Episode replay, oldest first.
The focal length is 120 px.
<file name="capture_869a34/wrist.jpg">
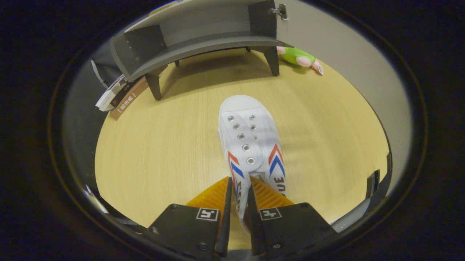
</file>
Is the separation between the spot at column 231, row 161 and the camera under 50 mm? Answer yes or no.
No.
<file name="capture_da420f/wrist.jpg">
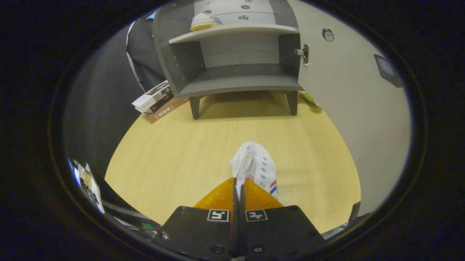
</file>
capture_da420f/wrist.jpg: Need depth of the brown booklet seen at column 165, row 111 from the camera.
Roughly 441 mm.
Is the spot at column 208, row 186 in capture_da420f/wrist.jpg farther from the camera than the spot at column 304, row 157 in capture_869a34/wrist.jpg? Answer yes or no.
Yes.
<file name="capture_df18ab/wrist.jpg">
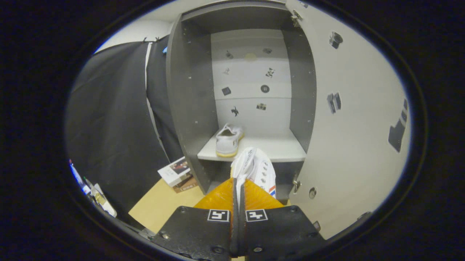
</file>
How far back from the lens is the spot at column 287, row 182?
Roughly 428 mm.
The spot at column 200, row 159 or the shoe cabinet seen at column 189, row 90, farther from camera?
The spot at column 200, row 159.
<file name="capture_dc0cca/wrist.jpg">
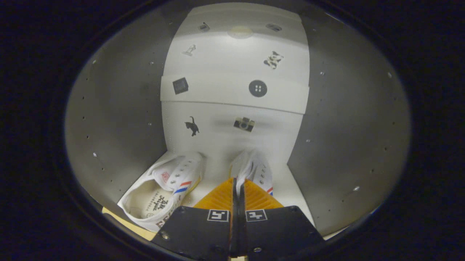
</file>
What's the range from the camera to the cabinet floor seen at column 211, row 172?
Roughly 247 mm.
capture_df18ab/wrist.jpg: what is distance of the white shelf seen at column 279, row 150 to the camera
Roughly 362 mm.
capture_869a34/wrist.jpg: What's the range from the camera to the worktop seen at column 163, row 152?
Roughly 182 mm.
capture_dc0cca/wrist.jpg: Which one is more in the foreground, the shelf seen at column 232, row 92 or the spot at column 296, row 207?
The spot at column 296, row 207.
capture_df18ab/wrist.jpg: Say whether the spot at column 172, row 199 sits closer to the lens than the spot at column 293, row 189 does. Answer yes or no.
No.
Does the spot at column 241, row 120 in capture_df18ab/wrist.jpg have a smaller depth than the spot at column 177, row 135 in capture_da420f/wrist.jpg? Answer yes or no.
No.
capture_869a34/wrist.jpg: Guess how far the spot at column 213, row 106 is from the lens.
Roughly 226 mm.
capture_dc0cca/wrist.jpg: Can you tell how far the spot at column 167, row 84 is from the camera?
Roughly 239 mm.
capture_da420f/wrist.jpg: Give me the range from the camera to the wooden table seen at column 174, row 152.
Roughly 291 mm.
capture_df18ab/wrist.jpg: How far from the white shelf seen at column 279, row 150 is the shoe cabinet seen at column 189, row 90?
Roughly 375 mm.
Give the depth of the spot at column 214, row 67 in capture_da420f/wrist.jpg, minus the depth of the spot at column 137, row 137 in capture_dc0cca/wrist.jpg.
293 mm.
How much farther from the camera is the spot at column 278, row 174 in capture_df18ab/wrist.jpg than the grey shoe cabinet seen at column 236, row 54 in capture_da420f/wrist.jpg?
76 mm.
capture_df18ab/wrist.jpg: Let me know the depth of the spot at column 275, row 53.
Roughly 393 mm.
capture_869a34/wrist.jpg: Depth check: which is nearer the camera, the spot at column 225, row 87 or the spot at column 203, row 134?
The spot at column 203, row 134.
